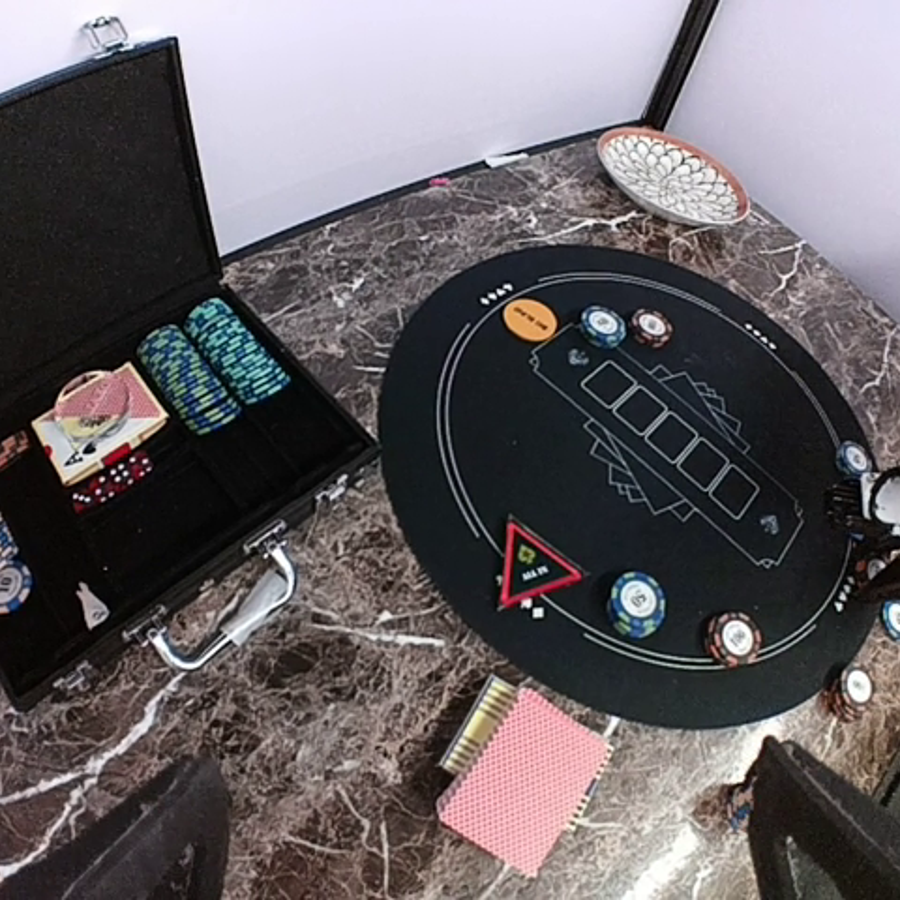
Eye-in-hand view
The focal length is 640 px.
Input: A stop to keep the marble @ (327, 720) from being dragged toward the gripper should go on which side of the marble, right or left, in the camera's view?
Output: right
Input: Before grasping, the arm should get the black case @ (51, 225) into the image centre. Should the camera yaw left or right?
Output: left
